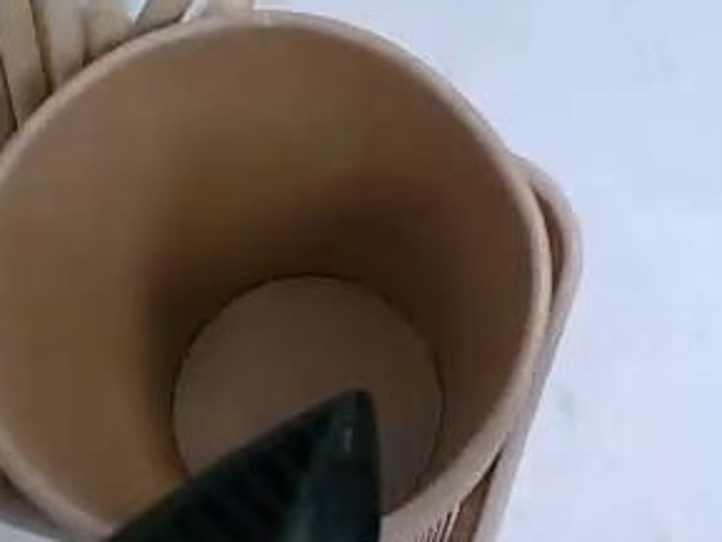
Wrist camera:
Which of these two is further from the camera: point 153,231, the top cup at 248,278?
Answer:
top cup at 248,278
